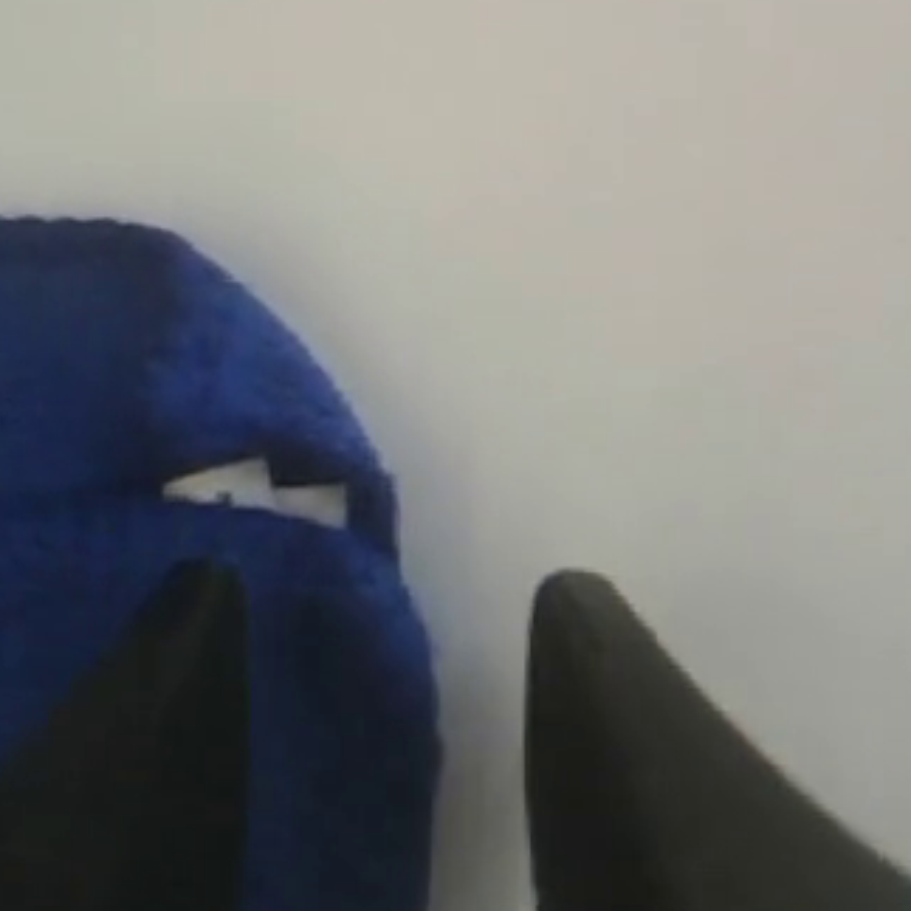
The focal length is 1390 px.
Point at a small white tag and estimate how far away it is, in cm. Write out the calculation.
Position in the image: (260, 494)
Endpoints: (187, 474), (345, 502)
Apparent span = √((345 − 187)² + (502 − 474)²) = 160 px
Real span ≈ 1.6 cm
Distance = focal length × real span ÷ apparent span = 1390 × 1.6 ÷ 160 = 13.9 cm
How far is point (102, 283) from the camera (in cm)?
14.9
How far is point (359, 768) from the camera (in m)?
0.13
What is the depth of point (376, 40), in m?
0.15
